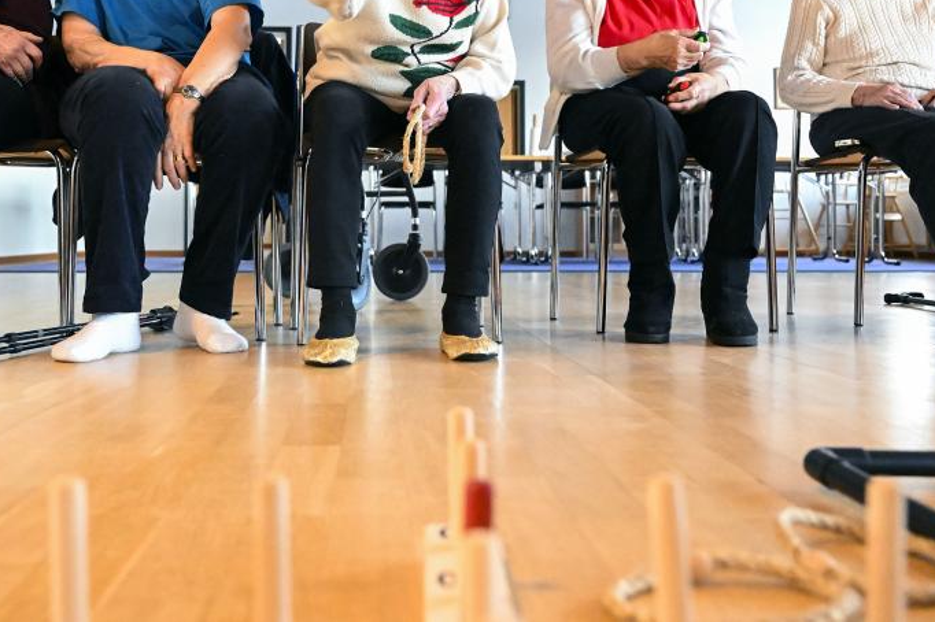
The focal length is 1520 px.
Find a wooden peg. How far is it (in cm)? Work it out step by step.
Pixel: (454, 459)
Endpoints: (450, 530), (461, 407)
Apparent size = √((461 − 450)² + (530 − 407)²) = 123 px
True size ≈ 13.1 cm
Depth = focal length × true size / apparent size = 1520 × 13.1 / 123 = 161.9 cm
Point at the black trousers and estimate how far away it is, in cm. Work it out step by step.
Pixel: (129, 173)
Endpoints: (137, 310), (241, 63)
Apparent size = √((241 − 137)² + (310 − 63)²) = 268 px
True size ≈ 52.3 cm
Depth = focal length × true size / apparent size = 1520 × 52.3 / 268 = 296.6 cm
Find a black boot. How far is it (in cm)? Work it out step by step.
Pixel: (727, 303)
Endpoints: (721, 260), (734, 345)
Apparent size = √((734 − 721)² + (345 − 260)²) = 86 px
True size ≈ 18.3 cm
Depth = focal length × true size / apparent size = 1520 × 18.3 / 86 = 323.4 cm
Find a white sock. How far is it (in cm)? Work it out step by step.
Pixel: (100, 339)
Endpoints: (52, 358), (139, 324)
Apparent size = √((139 − 52)² + (358 − 324)²) = 93 px
True size ≈ 17.9 cm
Depth = focal length × true size / apparent size = 1520 × 17.9 / 93 = 292.6 cm
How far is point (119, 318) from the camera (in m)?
2.957
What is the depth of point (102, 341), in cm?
290.7
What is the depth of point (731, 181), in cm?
323.0
